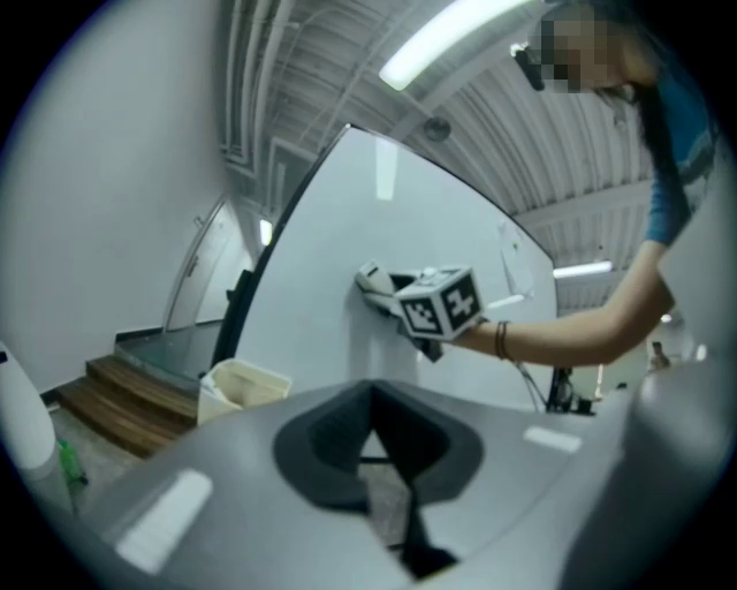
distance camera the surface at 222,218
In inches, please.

The surface at 222,218 sits about 86.7 in away.

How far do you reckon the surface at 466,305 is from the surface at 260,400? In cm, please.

Straight line: 31.6 cm.

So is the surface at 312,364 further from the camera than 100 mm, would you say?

yep

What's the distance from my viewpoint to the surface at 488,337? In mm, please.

Depth: 203 mm.

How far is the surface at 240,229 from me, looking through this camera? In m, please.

Approximately 2.888 m.

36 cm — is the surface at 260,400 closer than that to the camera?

yep

